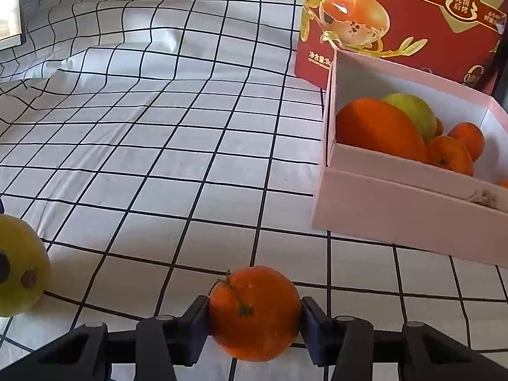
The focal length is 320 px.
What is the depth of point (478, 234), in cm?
17.8
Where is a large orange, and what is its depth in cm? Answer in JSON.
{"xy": [255, 307], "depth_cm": 11.6}
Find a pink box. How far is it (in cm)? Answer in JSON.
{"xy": [370, 195], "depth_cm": 18.0}
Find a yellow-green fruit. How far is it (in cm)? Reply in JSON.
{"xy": [7, 233], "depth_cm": 12.9}
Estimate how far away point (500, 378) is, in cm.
4.9
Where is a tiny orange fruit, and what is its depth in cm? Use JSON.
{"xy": [447, 152], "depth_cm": 20.1}
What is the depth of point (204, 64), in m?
0.365
